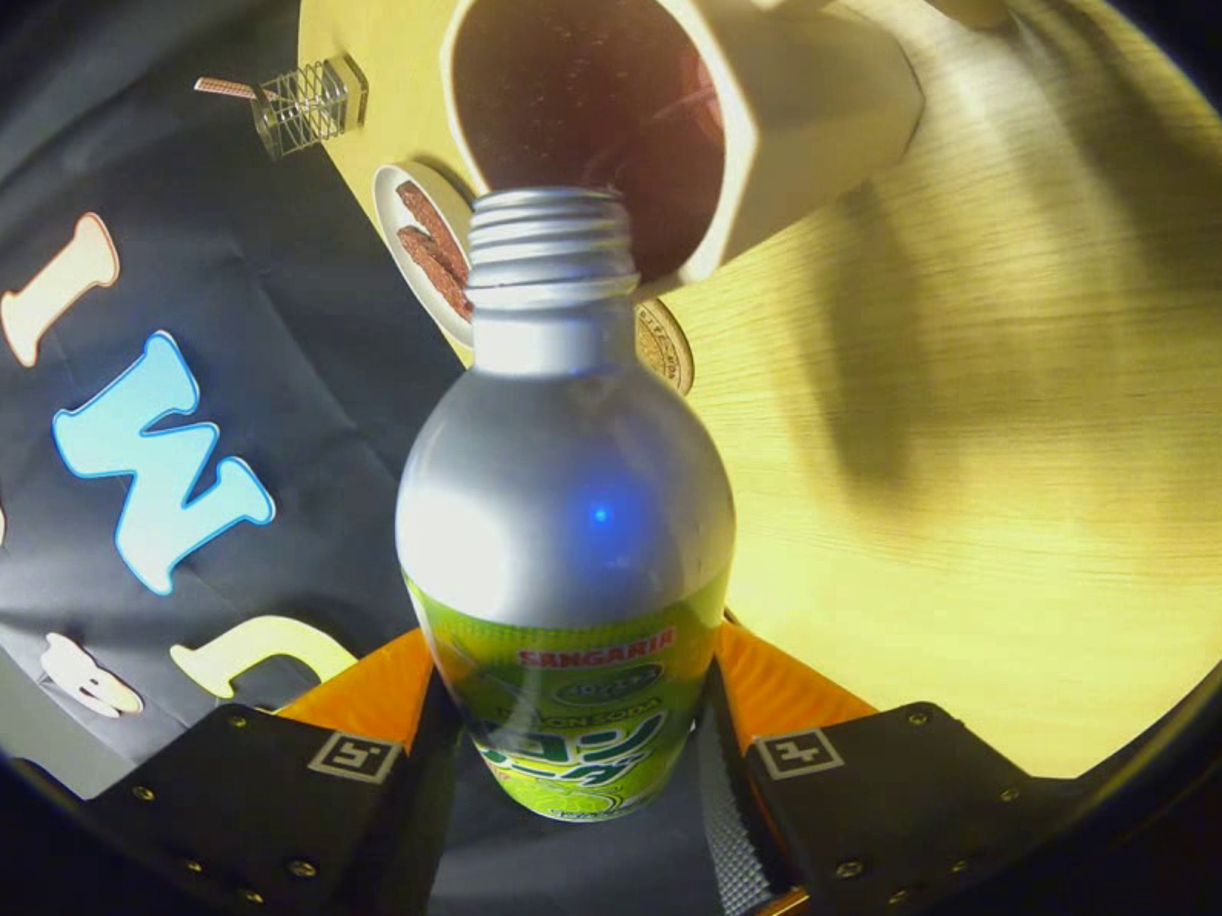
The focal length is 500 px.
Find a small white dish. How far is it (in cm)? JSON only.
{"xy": [398, 172], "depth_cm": 35.8}
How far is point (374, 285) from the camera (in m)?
0.62
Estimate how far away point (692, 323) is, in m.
0.25
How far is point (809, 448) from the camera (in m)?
0.24
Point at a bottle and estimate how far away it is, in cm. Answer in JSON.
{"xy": [561, 498], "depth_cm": 7.3}
